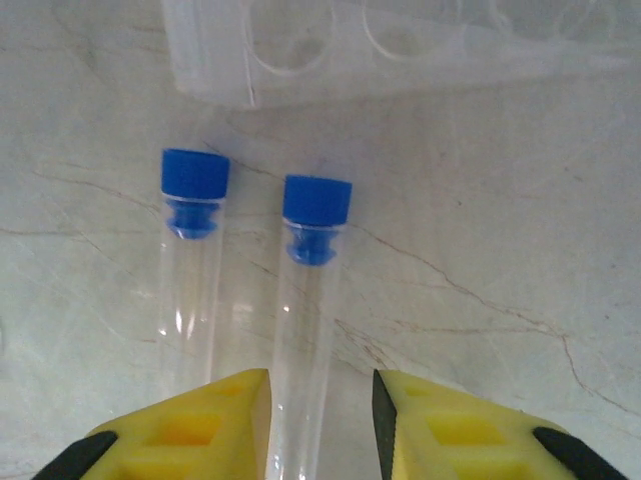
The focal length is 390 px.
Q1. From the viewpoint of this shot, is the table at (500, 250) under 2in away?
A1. Nope.

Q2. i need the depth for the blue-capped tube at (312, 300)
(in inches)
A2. About 4.2in.

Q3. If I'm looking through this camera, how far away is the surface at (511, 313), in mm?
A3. About 101mm.

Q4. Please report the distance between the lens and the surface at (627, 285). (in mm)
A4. About 96mm.

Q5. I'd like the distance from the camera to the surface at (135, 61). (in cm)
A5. About 9.7cm.

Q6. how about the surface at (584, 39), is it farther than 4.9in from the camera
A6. Nope.

